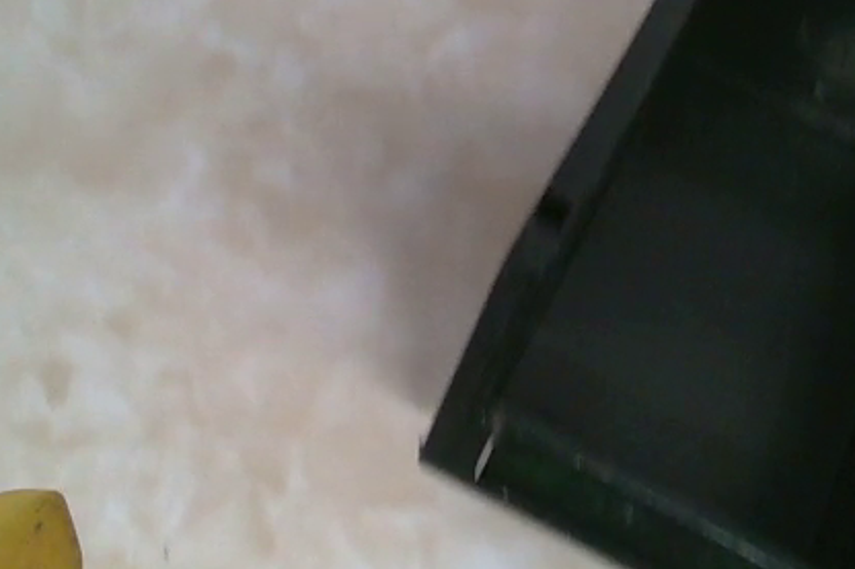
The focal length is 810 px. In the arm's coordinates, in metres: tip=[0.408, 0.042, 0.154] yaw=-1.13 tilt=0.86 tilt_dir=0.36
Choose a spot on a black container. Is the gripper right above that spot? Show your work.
Black container: pixel (790, 302)
Where the gripper would land: (425, 564)
Offset right in the image ≈ 0.112 m
Offset up in the image ≈ 0.079 m
Image right, in the arm's axes = (cos(yaw), sin(yaw)) = (cos(-1.13), sin(-1.13)) = (0.427, -0.904)
Image up, in the arm's axes = (-sin(yaw), cos(yaw)) = (0.904, 0.427)
Move = offset right × image right + offset up × image up = 0.112 × (0.427, -0.904) + 0.079 × (0.904, 0.427) = (0.119, -0.068) m
New position = tip + move = (0.408, 0.042) + (0.119, -0.068) = (0.527, -0.026) m
Length of the move = √(0.119² + (-0.068)²) = 0.137 m
Lined up (within 0.02 m)? 0.137 ≥ 0.02, so no
